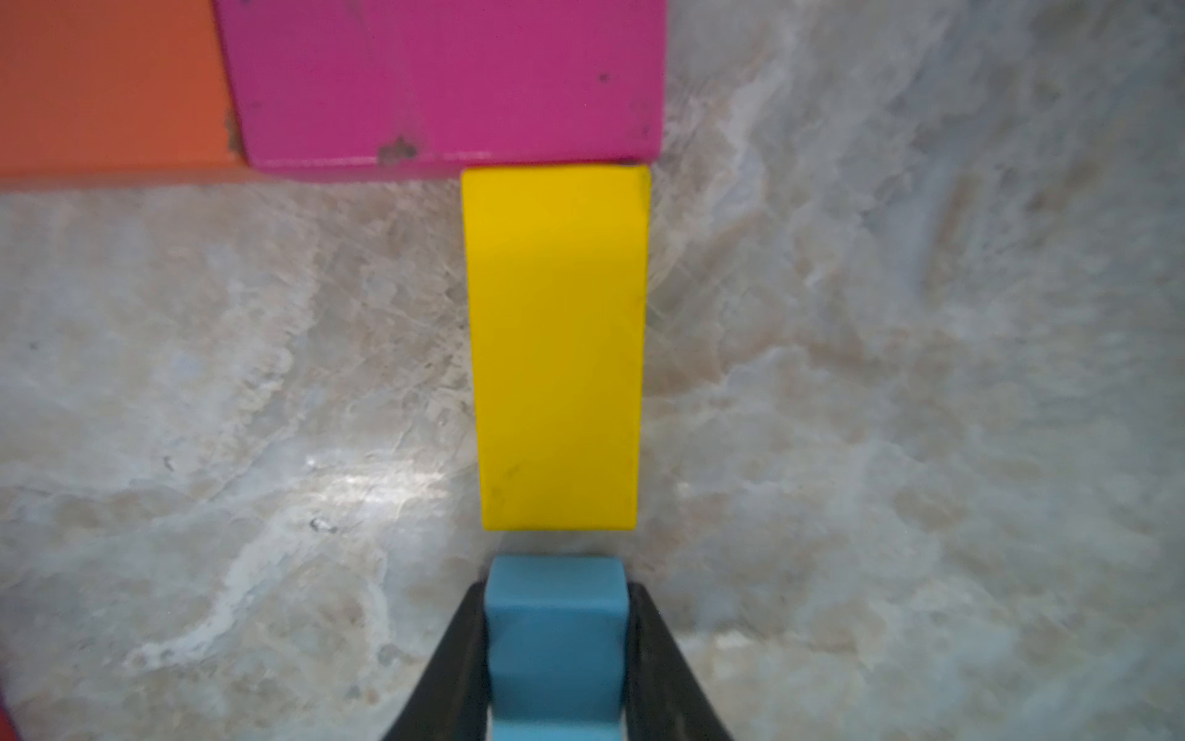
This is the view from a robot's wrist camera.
Prompt: How wide must the gripper open to fit around the yellow block near (553, 222)?
Response: about 2.8 cm

Prompt: Longest visible extent of the yellow block near (553, 222)?
Response: about 5.8 cm

